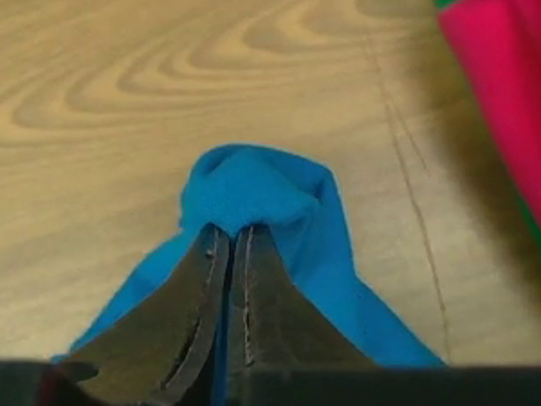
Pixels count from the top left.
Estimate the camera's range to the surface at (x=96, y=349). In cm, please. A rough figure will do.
8 cm
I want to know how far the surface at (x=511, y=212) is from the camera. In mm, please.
242 mm
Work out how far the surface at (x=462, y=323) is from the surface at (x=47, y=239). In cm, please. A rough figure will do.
14 cm
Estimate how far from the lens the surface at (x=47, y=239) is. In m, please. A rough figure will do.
0.25 m
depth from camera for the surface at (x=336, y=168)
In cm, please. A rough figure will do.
25 cm
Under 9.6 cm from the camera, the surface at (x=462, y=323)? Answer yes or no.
no
